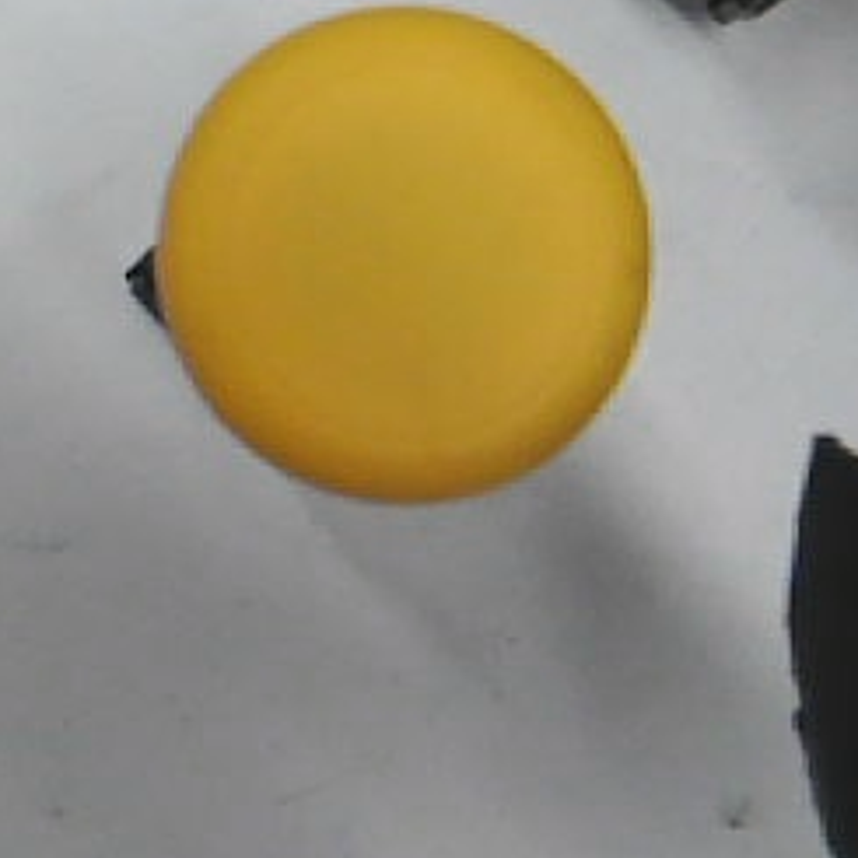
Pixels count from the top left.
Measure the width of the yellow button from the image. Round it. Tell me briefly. The yellow button: about 4 centimeters.
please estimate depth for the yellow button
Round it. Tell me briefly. Roughly 13 centimeters from the viewpoint.
